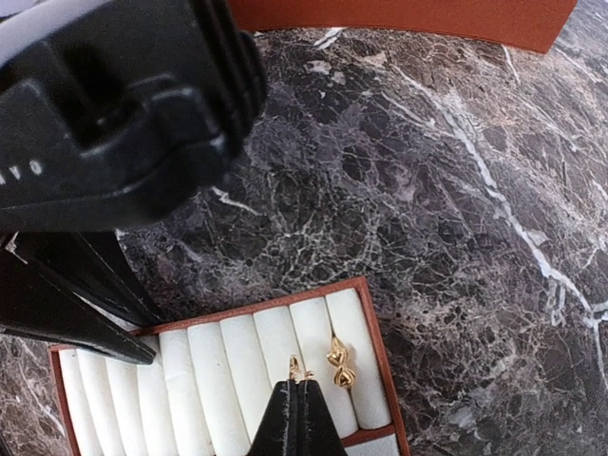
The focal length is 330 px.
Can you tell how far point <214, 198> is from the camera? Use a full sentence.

In camera coordinates, point <214, 198> has a depth of 6.3 inches.

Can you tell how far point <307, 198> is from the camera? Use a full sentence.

In camera coordinates, point <307, 198> has a depth of 6.1 inches.

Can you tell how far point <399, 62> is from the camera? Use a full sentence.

In camera coordinates, point <399, 62> has a depth of 6.9 inches.

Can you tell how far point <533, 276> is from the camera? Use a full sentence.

In camera coordinates, point <533, 276> has a depth of 5.1 inches.

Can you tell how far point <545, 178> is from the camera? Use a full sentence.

In camera coordinates, point <545, 178> has a depth of 5.7 inches.

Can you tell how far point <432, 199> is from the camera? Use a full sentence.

In camera coordinates, point <432, 199> has a depth of 5.8 inches.

